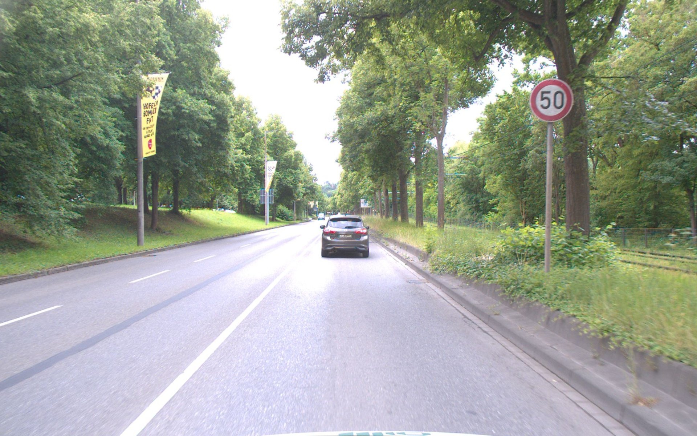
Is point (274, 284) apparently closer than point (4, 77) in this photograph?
Yes

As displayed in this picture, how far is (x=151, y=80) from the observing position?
71.4 feet

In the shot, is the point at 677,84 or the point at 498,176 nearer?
the point at 677,84

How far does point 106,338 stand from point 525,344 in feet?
16.5

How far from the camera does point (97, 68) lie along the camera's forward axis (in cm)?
1830

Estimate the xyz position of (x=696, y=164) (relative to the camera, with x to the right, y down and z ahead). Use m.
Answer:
(16.53, -2.31, 28.29)

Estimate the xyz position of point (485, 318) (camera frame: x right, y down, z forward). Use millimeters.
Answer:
(1950, 1477, 8701)

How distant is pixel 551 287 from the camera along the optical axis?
7.75 meters

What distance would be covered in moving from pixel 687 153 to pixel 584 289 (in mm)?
25085

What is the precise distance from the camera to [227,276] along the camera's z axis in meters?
14.3

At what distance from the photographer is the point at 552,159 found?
47861 millimetres

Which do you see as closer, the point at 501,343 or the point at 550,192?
the point at 501,343

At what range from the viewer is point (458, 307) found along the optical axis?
32.1ft

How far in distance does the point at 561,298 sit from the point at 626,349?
2.26 m

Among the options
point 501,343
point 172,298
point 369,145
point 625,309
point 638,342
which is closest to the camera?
point 638,342

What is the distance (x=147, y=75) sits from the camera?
69.2 feet

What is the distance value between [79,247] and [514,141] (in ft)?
141

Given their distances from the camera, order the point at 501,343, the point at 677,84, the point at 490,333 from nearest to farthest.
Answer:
the point at 501,343 < the point at 490,333 < the point at 677,84

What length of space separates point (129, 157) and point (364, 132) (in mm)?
13118

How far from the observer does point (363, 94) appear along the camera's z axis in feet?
115

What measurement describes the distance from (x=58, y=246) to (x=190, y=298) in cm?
1468

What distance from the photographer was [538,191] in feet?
182

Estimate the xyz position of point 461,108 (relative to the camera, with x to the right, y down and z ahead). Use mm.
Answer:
(3150, -2942, 17169)
